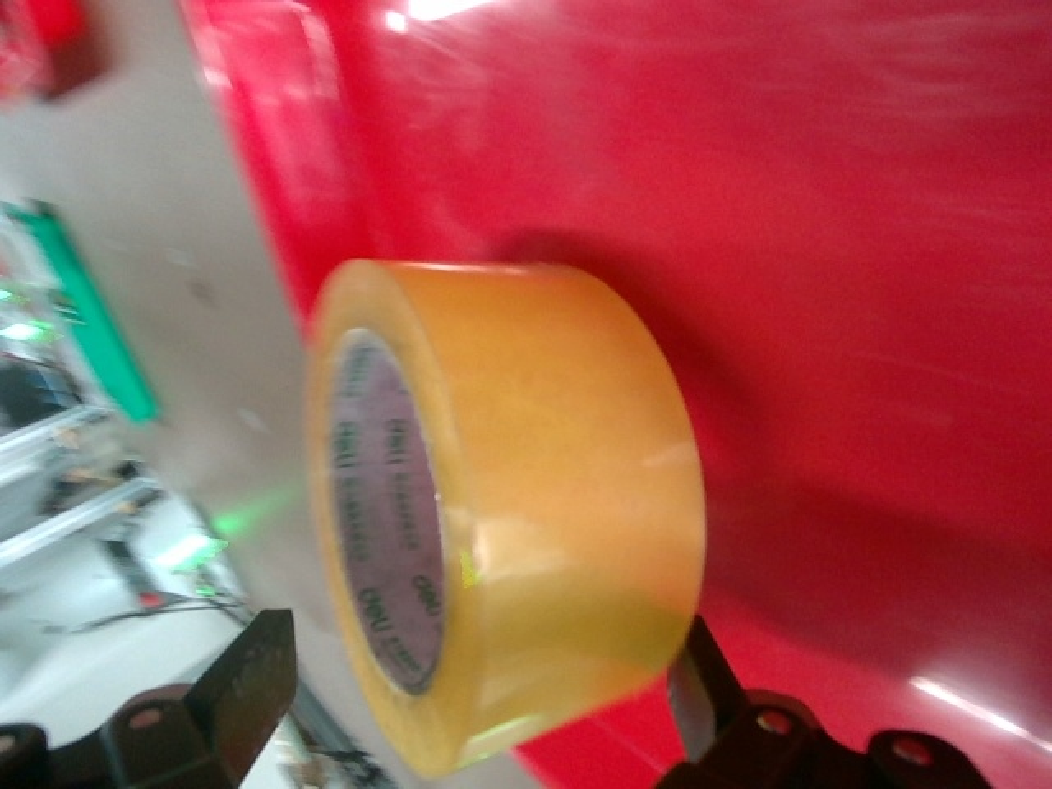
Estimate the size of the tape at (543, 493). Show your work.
Physical size ≈ 9.3 cm
Edges: (465, 267), (553, 728)
Size in pixels = sqrt((553 - 465)^2 + (728 - 267)^2) = 469 px
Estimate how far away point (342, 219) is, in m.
0.21
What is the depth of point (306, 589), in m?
0.67
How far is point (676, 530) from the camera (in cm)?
11.8
